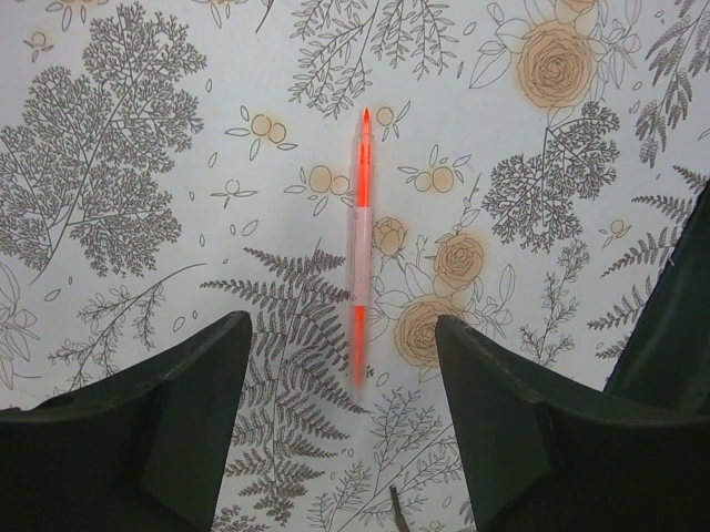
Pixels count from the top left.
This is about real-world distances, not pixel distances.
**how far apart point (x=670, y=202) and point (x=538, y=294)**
About 8.8 cm

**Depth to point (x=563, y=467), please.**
About 6.3 cm

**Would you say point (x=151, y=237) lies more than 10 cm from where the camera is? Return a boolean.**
True

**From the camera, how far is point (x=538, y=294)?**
About 23.6 cm

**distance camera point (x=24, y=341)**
About 20.8 cm

